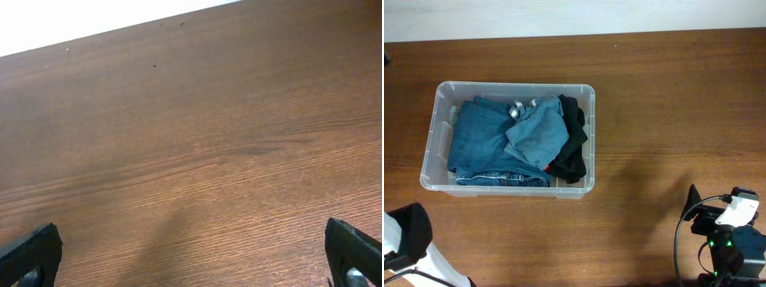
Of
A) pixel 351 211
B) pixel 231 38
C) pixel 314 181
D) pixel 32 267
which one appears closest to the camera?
pixel 32 267

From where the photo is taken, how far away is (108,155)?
12.05 inches

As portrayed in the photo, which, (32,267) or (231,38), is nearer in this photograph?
(32,267)

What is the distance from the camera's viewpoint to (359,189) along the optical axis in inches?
9.47

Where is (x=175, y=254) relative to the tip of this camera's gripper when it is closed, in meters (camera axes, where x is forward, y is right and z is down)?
(0.125, -0.010, 0.060)

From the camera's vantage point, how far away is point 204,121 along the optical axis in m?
0.326

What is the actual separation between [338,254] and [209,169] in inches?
7.56

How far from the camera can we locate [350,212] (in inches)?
8.97

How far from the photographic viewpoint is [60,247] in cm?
9.5

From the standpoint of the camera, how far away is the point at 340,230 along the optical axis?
8.6 centimetres

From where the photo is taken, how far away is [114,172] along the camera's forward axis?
11.34 inches

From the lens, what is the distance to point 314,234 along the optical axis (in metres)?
0.219

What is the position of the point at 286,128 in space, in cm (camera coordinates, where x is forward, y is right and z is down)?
(30.2, 11.1, -1.7)

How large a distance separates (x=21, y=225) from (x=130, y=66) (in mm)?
293

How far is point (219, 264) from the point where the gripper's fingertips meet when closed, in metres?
0.135

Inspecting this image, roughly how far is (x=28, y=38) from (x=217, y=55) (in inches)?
15.88

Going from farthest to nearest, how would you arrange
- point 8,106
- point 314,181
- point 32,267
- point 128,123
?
point 8,106 → point 128,123 → point 314,181 → point 32,267

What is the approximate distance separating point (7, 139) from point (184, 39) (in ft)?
1.096

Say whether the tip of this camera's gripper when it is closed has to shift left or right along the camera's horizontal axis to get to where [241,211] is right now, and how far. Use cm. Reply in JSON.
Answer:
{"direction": "right", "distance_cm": 5.0}

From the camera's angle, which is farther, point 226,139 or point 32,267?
point 226,139

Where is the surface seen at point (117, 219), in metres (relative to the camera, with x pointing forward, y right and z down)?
(0.249, -0.071, 0.073)

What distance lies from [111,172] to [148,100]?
0.411 feet

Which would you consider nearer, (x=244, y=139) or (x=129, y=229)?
(x=129, y=229)

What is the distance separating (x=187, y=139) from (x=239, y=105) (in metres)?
0.086

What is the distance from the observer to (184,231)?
0.233 m

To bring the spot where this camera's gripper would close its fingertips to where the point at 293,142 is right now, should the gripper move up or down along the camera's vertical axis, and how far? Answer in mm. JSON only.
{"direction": "up", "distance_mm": 35}

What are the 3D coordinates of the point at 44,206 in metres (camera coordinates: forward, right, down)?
(0.267, -0.155, 0.067)
